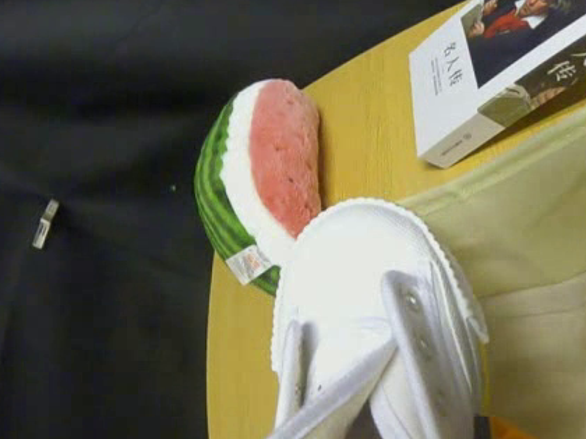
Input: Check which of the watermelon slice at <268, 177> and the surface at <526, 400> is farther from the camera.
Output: the watermelon slice at <268, 177>
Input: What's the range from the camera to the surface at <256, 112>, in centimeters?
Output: roughly 53.4 centimeters
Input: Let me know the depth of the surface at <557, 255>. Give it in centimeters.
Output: roughly 24.5 centimeters
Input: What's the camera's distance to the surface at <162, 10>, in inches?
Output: roughly 26.1 inches
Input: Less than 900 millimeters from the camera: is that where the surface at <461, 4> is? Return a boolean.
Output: true
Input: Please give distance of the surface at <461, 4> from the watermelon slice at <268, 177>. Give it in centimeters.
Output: roughly 38.7 centimeters
